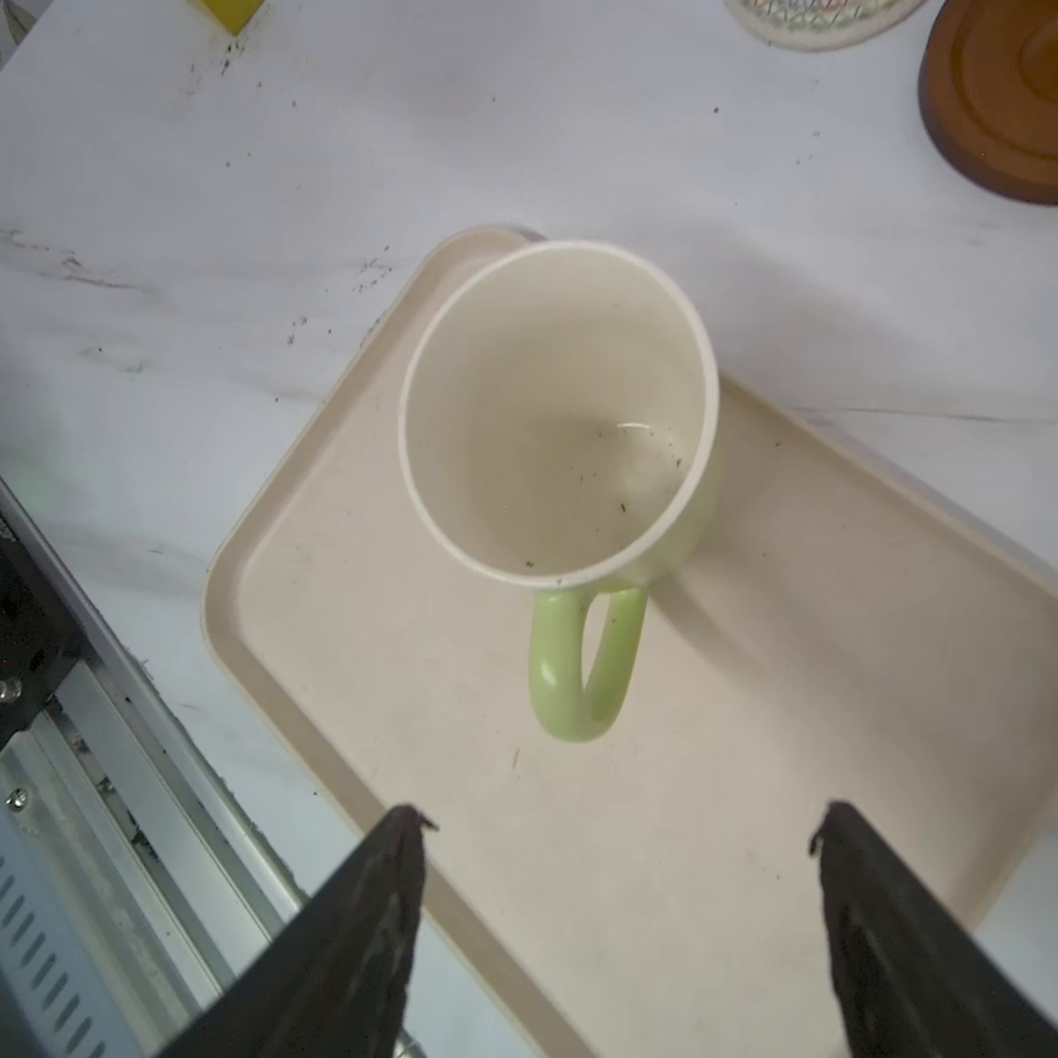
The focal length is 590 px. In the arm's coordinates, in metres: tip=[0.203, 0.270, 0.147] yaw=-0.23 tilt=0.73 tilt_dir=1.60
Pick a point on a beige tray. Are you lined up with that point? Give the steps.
Beige tray: pixel (846, 659)
Where the gripper would land if lowered straight down: (700, 743)
Offset right in the image ~ 0.053 m
Offset up in the image ~ 0.028 m
Image right, in the arm's axes = (cos(yaw), sin(yaw)) = (cos(-0.23), sin(-0.23)) = (0.974, -0.228)
Image up, in the arm's axes = (-sin(yaw), cos(yaw)) = (0.228, 0.974)
Move = offset right * image right + offset up * image up = 0.053 * (0.974, -0.228) + 0.028 * (0.228, 0.974) = (0.058, 0.015) m
Target = tip + move = (0.203, 0.270) + (0.058, 0.015) = (0.261, 0.285) m
Length of the move = sqrt(0.058**2 + 0.015**2) = 0.060 m
Lined up (within 0.02 m)? 0.060 >= 0.02, so no
